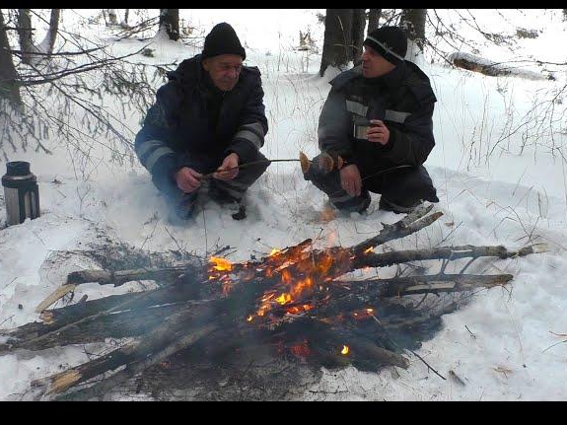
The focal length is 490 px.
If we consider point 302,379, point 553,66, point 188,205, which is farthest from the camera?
point 553,66

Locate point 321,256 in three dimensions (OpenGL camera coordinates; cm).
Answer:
(24, -27, -303)

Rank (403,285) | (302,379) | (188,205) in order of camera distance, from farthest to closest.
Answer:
(188,205), (403,285), (302,379)

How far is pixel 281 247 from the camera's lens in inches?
153

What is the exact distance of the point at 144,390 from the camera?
93.5 inches

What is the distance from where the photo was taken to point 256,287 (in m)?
2.84

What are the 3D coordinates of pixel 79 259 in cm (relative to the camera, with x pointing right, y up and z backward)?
(-143, -33, -347)

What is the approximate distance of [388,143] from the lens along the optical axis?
4037mm

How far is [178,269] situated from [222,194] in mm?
1451

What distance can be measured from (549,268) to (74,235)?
3.40m

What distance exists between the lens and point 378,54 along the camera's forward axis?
3.95 m

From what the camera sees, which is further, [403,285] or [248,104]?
[248,104]

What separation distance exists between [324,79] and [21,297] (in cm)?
645

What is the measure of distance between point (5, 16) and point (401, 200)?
4.10m

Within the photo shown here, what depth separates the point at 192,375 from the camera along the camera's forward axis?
2512mm

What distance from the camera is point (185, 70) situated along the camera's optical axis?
4.15 m

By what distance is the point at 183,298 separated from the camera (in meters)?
2.88

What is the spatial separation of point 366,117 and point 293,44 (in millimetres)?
10598

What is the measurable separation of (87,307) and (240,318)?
86 centimetres

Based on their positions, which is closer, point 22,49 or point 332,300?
point 332,300

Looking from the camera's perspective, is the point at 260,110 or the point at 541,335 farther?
the point at 260,110

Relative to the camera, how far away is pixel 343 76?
14.1 ft

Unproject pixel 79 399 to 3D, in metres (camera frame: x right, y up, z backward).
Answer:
(-0.92, -0.85, -2.25)
